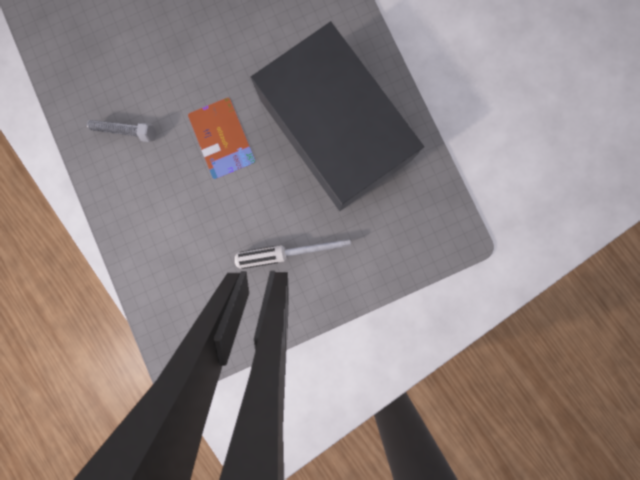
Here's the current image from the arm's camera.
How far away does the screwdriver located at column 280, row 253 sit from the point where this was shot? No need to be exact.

31 cm

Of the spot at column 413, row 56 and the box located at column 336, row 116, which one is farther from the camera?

the spot at column 413, row 56

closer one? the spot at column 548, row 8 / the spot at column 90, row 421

the spot at column 548, row 8

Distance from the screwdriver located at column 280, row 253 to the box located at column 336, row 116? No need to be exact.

15 cm

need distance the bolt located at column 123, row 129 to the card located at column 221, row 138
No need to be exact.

11 cm

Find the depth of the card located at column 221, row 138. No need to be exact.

33 cm

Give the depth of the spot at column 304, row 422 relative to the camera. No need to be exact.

32 cm

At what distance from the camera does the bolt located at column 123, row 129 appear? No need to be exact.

32 cm

